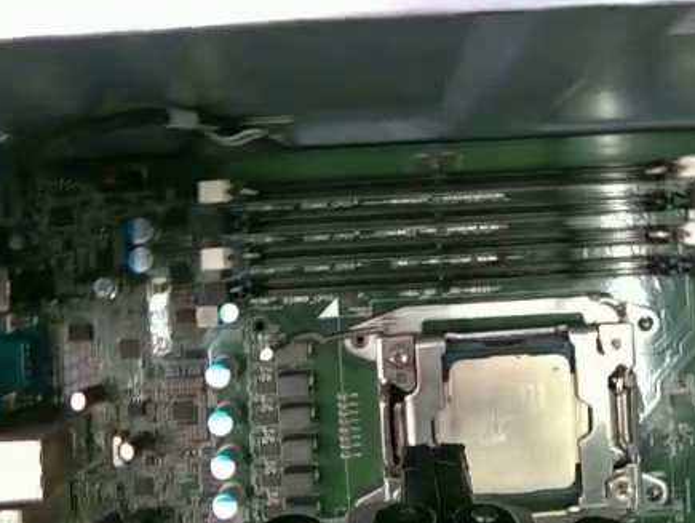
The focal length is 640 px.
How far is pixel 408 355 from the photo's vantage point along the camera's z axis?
204mm

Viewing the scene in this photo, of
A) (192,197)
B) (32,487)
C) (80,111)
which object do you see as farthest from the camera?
(192,197)

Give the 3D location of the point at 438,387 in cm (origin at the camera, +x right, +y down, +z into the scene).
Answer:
(2.9, 4.0, 20.2)

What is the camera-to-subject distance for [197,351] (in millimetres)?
214

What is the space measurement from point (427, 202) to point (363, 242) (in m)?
0.025

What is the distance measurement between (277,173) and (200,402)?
7.9 centimetres

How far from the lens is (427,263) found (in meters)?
0.207

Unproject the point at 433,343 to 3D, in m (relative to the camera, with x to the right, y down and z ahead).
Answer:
(0.028, 0.026, 0.202)

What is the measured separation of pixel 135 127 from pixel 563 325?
0.140 meters

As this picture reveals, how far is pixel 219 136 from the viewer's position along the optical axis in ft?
0.609

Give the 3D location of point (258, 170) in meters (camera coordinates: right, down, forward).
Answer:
(-0.029, -0.030, 0.209)

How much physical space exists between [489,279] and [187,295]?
99 mm

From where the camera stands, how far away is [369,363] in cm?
21.1

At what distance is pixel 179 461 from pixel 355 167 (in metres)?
0.112

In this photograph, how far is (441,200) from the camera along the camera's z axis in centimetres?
20.5

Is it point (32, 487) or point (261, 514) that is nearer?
point (32, 487)

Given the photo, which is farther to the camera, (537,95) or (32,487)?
(32,487)

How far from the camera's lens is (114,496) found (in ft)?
0.714

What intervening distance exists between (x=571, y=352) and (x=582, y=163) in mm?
61

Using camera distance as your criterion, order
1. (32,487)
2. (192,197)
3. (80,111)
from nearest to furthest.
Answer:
1. (80,111)
2. (32,487)
3. (192,197)

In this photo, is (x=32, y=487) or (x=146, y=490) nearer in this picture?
(x=32, y=487)

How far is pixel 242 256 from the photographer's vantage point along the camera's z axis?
20.2 cm

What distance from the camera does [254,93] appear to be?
143 mm
